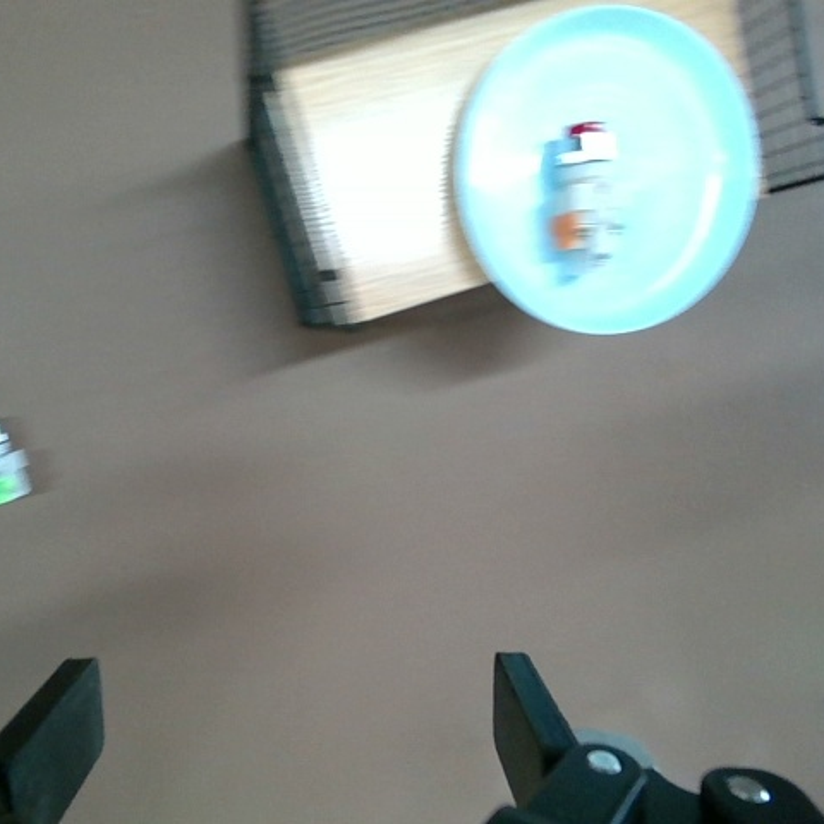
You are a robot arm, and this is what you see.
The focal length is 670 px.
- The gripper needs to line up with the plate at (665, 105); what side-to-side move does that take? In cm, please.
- 20.7 centimetres right
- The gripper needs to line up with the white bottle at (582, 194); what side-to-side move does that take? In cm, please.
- 14.8 centimetres right
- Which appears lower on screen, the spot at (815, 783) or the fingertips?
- the spot at (815, 783)
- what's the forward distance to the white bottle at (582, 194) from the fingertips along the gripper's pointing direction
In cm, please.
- 23.5 centimetres
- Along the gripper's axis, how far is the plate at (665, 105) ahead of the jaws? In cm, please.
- 26.1 centimetres
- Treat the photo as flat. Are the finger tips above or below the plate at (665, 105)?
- below
